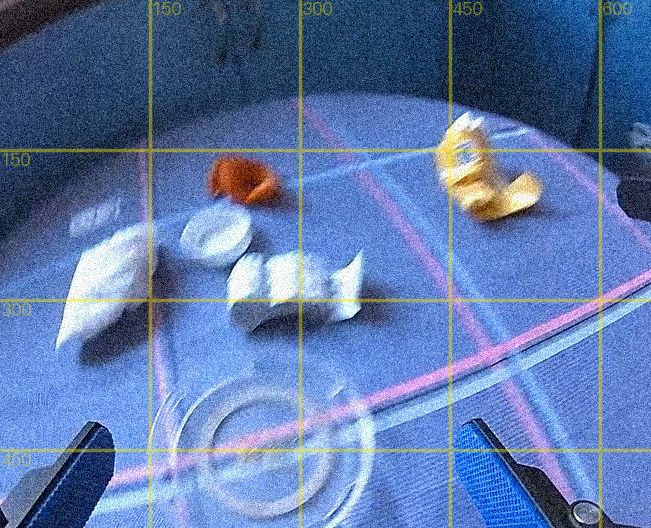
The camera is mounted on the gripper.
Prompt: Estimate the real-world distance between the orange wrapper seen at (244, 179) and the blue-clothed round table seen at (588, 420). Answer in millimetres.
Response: 239

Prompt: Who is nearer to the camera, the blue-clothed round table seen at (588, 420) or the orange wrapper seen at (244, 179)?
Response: blue-clothed round table

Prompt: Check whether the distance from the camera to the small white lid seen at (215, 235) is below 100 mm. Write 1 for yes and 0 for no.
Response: 0

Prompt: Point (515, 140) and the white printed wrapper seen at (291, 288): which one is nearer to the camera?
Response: white printed wrapper seen at (291, 288)

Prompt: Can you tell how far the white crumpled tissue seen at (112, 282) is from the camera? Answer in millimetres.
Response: 193

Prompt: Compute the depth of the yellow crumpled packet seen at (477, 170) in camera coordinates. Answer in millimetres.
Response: 246

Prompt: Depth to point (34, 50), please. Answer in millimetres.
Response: 289

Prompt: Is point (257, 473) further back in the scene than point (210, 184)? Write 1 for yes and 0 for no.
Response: 0

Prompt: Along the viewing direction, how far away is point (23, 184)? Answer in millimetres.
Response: 337

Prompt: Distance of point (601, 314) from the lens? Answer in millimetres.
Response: 188

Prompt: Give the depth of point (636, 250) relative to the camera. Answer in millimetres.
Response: 218

